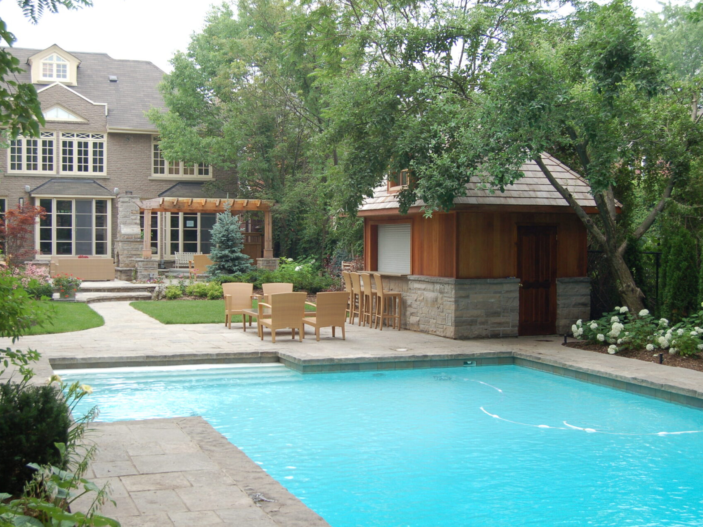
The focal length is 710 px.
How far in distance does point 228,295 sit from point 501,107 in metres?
6.31

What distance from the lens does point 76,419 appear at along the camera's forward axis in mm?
6035

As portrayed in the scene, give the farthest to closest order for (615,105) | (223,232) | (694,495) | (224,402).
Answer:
(223,232) → (615,105) → (224,402) → (694,495)

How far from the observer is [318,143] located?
43.5 feet

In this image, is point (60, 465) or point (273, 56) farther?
point (273, 56)

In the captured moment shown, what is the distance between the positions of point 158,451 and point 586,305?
9894 millimetres

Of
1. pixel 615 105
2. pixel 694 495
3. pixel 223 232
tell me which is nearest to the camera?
pixel 694 495

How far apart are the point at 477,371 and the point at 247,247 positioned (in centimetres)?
1952

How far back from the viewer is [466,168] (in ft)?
36.3

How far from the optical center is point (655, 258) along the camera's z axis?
44.8ft

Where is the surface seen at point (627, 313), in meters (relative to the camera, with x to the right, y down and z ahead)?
(4.65, 0.84, 11.98)

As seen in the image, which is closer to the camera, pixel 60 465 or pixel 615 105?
pixel 60 465

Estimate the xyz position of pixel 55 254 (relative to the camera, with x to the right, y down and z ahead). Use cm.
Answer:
(-1187, -38, 2835)

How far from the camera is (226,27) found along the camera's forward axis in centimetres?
3076

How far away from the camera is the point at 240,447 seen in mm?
6833

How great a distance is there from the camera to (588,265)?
1445 cm

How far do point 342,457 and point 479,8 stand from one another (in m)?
9.24

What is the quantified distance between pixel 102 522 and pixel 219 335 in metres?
9.65

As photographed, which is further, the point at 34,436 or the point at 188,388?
the point at 188,388

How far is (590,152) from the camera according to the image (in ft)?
38.8

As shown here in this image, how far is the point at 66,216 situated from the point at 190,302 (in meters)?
12.6

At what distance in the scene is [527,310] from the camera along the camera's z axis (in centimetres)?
1336

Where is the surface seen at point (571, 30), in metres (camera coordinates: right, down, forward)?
(4.15, -4.40, 13.41)
